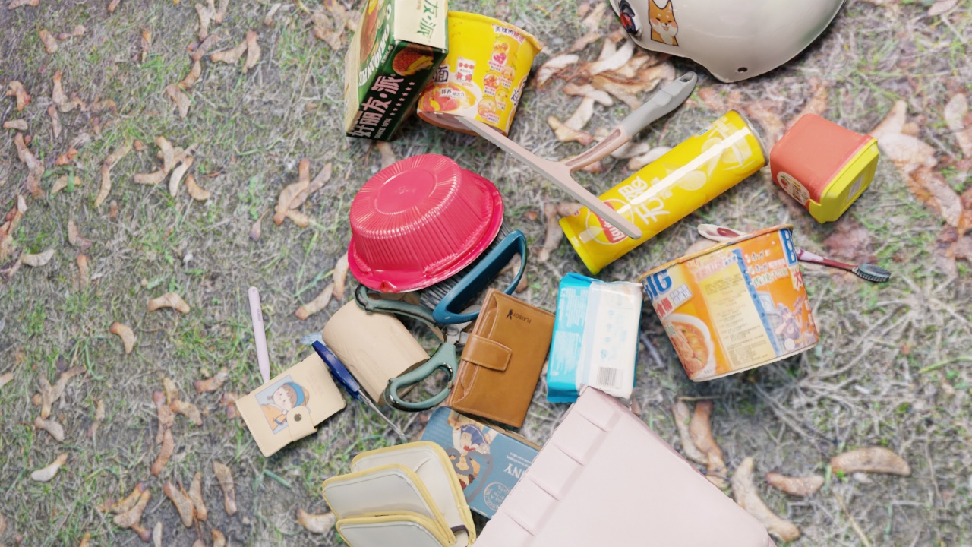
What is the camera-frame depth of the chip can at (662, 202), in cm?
73.4
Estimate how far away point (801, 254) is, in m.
0.70
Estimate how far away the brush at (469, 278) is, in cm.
77.4
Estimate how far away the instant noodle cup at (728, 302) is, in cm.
65.9
